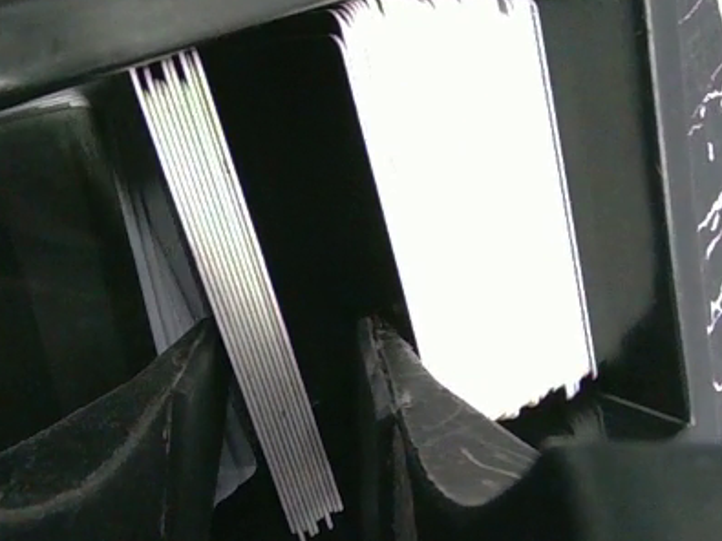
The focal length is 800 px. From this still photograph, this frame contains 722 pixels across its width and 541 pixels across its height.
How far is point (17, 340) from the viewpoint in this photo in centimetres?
14.9

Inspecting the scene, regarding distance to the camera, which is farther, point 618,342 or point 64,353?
point 618,342

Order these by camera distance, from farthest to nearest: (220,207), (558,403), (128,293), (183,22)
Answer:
(558,403) > (128,293) > (220,207) > (183,22)

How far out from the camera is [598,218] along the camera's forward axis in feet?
0.543

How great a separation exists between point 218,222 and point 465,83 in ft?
0.172

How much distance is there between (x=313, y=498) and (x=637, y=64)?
0.103 m

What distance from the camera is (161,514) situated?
0.097 meters

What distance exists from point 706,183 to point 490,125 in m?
0.177

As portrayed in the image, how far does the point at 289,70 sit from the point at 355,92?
15 mm

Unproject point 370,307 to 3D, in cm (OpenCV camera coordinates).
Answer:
(0.2, 0.7, 15.7)

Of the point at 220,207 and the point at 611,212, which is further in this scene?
the point at 611,212

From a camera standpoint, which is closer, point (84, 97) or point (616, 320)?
point (84, 97)

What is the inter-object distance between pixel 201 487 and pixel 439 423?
51 mm

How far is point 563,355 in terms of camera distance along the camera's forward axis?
0.579ft

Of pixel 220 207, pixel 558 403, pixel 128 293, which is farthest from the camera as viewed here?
pixel 558 403

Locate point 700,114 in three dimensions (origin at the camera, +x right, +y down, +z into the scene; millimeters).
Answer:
(122, -56, 286)

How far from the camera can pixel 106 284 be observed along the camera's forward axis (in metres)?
0.156

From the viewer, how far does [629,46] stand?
0.475 feet

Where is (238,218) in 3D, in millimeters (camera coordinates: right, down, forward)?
(-22, -9, 138)

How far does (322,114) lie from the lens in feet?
0.465

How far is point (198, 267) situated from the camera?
138mm

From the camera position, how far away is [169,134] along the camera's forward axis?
0.129 m

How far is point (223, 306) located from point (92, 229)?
0.111 feet
